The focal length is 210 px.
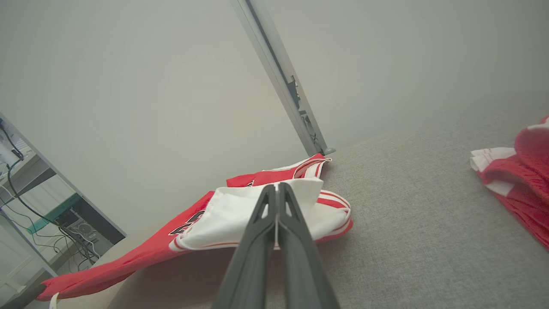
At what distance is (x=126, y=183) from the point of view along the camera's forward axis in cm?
87.1

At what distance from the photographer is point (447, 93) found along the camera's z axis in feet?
1.892

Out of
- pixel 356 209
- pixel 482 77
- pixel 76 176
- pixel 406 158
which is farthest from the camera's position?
pixel 76 176

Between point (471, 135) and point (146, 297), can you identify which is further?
point (146, 297)

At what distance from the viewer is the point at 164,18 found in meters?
0.583

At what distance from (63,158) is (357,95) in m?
1.150

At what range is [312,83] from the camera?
0.620 metres

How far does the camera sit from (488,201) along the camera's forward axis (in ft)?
0.595

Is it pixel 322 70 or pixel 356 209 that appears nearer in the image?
pixel 356 209

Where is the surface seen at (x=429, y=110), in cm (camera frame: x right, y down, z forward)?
(45.3, -17.5, 60.1)

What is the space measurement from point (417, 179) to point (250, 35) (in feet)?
1.845

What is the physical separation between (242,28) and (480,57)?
0.636 m

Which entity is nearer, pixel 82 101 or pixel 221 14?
pixel 221 14

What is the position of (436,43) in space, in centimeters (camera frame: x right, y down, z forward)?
(42.1, -32.7, 52.7)

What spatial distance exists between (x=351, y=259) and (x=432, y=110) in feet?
2.023

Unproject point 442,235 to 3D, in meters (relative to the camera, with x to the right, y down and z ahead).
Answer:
(0.145, 0.056, 0.178)

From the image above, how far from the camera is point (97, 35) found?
62.0 centimetres

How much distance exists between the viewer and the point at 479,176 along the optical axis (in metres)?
0.206

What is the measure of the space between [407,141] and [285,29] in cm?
45.1

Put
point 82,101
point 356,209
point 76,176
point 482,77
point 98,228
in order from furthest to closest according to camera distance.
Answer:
point 98,228, point 76,176, point 82,101, point 482,77, point 356,209

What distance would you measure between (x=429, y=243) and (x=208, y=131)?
2.246 ft

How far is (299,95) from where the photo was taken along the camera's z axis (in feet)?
2.109

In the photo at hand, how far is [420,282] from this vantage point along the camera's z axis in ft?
0.517
